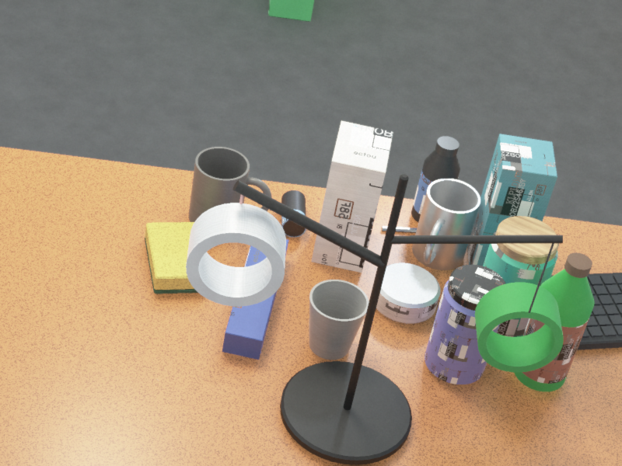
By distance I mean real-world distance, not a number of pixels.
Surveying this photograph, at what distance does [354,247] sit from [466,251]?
0.47m

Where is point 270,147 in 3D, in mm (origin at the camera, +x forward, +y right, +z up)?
(3447, -96, 206)

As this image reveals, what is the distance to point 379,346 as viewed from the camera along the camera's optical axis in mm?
1785

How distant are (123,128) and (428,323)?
173.0 cm

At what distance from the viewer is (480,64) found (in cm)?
387.3

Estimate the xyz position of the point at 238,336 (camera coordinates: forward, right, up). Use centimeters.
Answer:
(171.6, -8.7, -12.4)

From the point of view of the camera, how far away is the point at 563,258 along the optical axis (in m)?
1.98

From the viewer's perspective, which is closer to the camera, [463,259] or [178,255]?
[178,255]

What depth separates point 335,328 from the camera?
1709 millimetres

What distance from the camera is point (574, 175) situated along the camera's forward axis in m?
3.55

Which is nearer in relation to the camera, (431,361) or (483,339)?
(483,339)

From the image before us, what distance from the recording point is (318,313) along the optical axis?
1704 millimetres

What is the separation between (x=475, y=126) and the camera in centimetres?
364.7

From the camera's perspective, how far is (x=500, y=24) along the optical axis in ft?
13.29

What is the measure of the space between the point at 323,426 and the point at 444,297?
8.29 inches

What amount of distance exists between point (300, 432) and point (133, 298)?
0.29 meters

